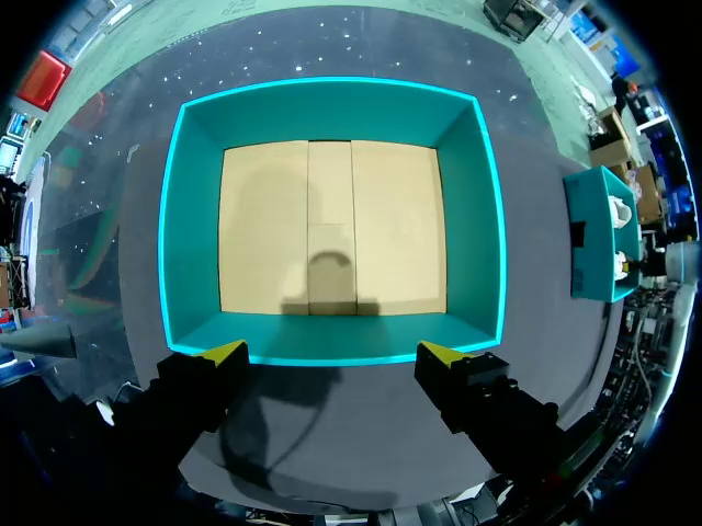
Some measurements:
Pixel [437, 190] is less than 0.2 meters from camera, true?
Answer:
no
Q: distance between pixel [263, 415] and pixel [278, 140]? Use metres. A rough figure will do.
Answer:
roughly 0.47 meters
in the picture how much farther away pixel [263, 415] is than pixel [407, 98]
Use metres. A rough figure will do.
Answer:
roughly 0.12 meters
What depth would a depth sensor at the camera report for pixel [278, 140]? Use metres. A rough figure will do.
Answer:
roughly 0.32 meters
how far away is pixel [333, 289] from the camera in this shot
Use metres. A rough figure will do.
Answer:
roughly 0.33 meters
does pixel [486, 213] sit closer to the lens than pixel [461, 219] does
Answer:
yes
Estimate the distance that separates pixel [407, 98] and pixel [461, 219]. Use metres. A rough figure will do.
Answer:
roughly 0.18 meters
